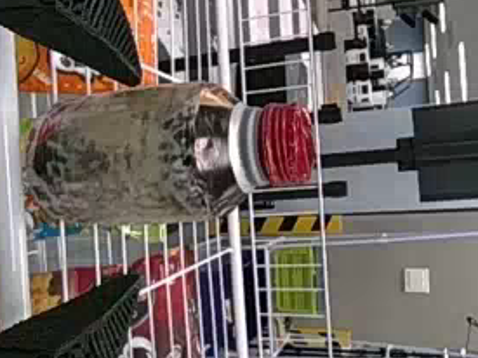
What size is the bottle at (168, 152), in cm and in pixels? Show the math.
Physical span ≈ 13.1 cm
Edge pixels: (24, 161), (312, 145)
Span in the image = √((312 − 24)² + (161 − 145)²) = 288 px
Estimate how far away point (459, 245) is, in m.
1.857
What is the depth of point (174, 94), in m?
0.163
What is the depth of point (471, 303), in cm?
182.9
